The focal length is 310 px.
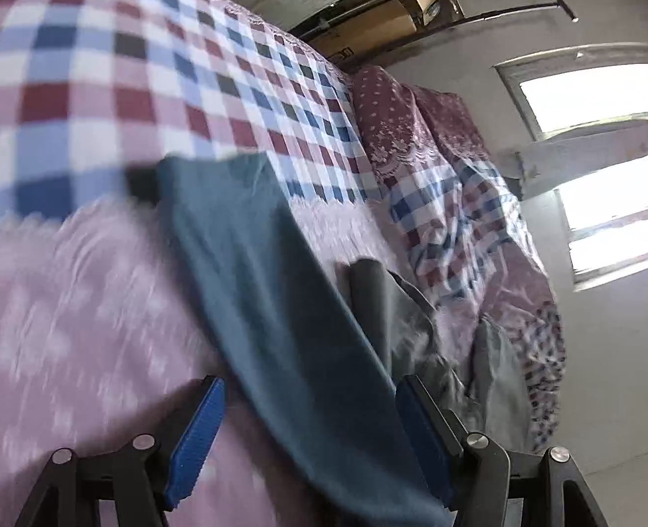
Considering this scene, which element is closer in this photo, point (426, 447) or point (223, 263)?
point (426, 447)

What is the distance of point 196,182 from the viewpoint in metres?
0.125

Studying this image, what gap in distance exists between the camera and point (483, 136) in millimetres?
977

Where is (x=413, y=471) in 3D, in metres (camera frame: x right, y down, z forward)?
(0.047, 0.103, 0.123)

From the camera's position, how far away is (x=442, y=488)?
6.1 cm

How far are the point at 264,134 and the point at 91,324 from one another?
18.8 centimetres

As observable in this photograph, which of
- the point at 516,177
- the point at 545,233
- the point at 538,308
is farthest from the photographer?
the point at 545,233

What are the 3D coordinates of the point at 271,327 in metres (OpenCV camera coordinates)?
(-0.024, 0.029, 0.135)

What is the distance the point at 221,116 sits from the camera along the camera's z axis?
0.172 metres

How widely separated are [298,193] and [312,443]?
18.1 cm

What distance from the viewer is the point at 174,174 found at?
4.38 inches

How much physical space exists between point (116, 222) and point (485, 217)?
73.8 centimetres

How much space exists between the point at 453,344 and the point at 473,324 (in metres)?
0.067

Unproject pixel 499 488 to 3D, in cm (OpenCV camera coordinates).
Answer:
(4.3, 5.0, 4.8)

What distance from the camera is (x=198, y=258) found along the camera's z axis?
115mm

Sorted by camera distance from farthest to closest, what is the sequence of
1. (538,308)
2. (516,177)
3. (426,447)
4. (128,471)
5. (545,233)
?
(545,233) → (516,177) → (538,308) → (426,447) → (128,471)

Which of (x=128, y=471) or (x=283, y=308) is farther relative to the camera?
(x=283, y=308)

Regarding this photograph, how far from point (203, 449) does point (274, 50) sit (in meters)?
0.386

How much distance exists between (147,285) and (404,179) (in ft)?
1.367

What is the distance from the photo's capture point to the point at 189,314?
0.107 metres

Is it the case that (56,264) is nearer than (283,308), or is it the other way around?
(56,264)

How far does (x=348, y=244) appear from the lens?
30.4 cm

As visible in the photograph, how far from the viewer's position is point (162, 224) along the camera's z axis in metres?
0.108
